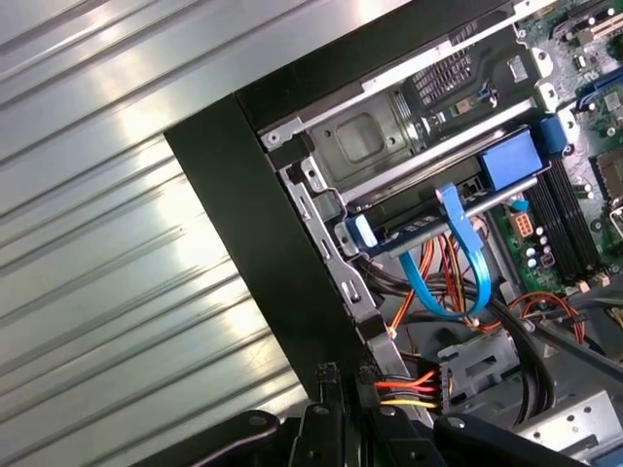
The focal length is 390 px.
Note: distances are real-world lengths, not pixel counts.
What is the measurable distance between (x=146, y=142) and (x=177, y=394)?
0.233 metres

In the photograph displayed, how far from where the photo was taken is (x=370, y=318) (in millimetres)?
188

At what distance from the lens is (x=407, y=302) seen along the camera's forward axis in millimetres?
281

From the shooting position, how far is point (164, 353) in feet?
1.166

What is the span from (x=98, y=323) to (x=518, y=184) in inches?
13.90

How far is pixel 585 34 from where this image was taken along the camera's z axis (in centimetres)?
31.5

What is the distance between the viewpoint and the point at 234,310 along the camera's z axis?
35.4 cm

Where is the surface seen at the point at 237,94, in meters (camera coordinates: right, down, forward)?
(-0.032, -0.061, 0.164)

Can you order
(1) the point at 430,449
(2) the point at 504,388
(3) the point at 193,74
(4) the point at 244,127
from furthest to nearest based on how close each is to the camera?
(2) the point at 504,388
(3) the point at 193,74
(4) the point at 244,127
(1) the point at 430,449

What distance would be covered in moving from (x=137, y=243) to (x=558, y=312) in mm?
376

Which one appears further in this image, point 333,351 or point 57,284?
point 57,284

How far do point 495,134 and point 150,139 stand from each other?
272 millimetres

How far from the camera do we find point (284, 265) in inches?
6.95

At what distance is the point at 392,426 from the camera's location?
10.8cm

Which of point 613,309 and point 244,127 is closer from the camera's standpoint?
point 244,127

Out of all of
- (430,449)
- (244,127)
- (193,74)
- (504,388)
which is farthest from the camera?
(504,388)

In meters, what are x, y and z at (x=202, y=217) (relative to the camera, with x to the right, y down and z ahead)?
(-0.096, -0.018, 0.342)

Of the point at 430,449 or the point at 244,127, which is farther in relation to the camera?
the point at 244,127

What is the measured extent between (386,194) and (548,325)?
241 millimetres

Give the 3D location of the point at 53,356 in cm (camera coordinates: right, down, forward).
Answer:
(-23.7, 10.9, 35.0)

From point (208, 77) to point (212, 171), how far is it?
196 mm

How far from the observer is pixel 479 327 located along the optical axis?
1.037 ft

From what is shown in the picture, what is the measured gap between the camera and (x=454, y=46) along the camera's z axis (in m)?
0.173
